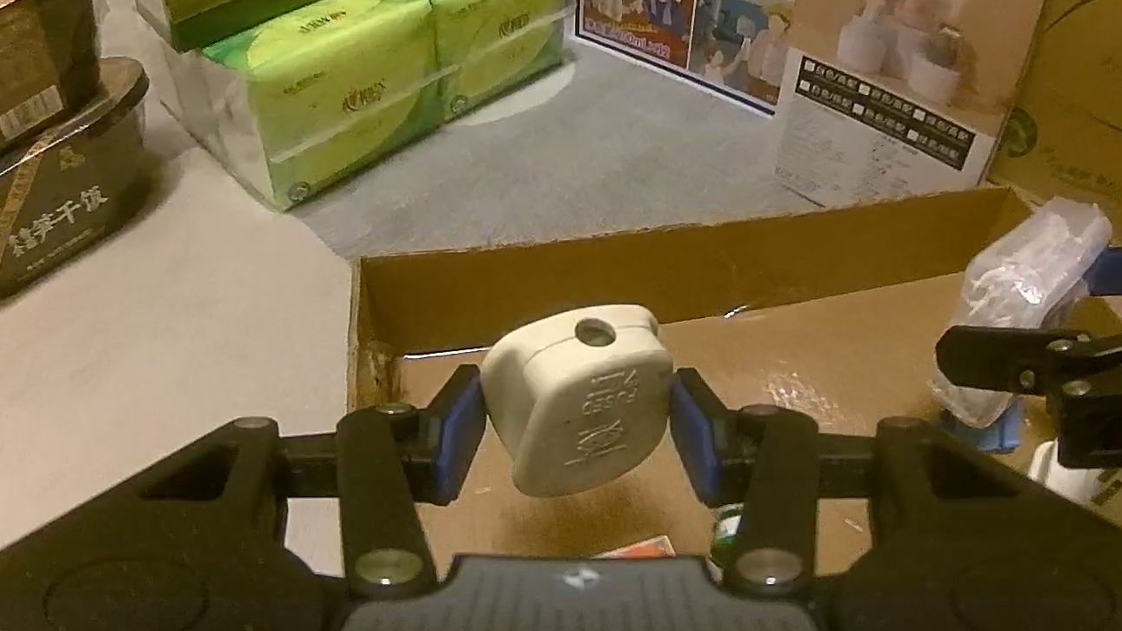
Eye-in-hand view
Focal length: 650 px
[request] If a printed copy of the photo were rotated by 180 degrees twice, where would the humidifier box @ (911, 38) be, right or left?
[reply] right
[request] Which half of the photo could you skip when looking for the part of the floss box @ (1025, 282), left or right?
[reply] left
